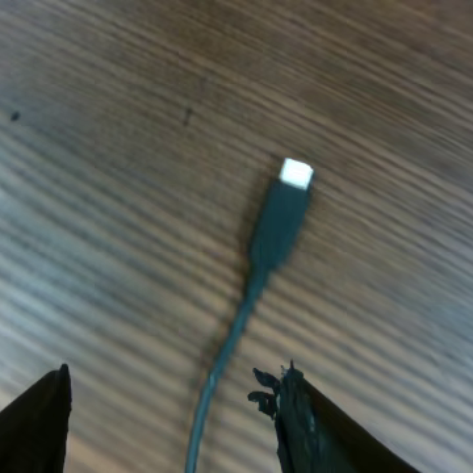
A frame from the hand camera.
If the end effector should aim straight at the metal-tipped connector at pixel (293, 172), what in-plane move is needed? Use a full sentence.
The sideways and vertical offset from the gripper's axis to the metal-tipped connector at pixel (293, 172) is 1.3in to the right and 1.5in up.

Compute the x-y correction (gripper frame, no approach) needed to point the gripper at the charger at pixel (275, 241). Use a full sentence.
To center the charger at pixel (275, 241) on the tool axis, the gripper moves 1.2in to the right and 0.7in up.

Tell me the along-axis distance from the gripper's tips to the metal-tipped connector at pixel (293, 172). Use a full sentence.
Along the tool axis, the metal-tipped connector at pixel (293, 172) sits beyond the tool tip by 1.8in.

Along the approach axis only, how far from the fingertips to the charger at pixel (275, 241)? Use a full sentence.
The approach-axis offset between the TCP and the charger at pixel (275, 241) is 1.7in.

